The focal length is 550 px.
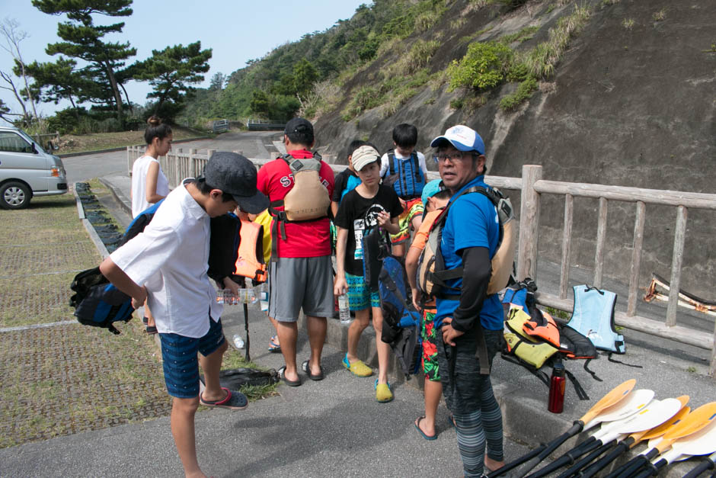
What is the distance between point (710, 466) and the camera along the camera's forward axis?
2805 millimetres

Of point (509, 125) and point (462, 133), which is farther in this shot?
point (509, 125)

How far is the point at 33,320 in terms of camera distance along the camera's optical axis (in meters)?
5.88

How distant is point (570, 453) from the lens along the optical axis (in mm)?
2967

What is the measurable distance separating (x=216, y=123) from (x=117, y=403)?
46.7 metres

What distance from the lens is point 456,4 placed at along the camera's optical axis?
72.9ft

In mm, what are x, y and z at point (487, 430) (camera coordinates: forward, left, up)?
(3062, -714, -1058)

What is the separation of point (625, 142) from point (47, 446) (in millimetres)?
11008

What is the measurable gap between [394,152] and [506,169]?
26.5 ft

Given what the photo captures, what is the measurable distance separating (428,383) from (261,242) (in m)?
1.76

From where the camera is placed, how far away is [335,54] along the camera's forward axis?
66625 millimetres

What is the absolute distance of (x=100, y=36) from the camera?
42.4 m

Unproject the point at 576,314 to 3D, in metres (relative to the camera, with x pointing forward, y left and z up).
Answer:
(4.78, -1.89, -0.65)

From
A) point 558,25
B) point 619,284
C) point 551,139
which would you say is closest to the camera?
point 619,284

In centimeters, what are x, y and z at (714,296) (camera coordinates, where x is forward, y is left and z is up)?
(884, -570, -91)

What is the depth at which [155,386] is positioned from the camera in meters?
4.37

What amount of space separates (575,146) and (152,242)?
1089 centimetres

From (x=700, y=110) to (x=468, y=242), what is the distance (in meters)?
10.3

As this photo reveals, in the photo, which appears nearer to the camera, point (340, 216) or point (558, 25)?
point (340, 216)

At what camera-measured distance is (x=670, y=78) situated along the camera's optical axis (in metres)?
11.3

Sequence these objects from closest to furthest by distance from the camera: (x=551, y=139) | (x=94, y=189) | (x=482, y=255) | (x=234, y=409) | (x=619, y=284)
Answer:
(x=482, y=255)
(x=234, y=409)
(x=619, y=284)
(x=551, y=139)
(x=94, y=189)

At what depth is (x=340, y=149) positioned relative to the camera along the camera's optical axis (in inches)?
765

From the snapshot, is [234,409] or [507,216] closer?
[507,216]
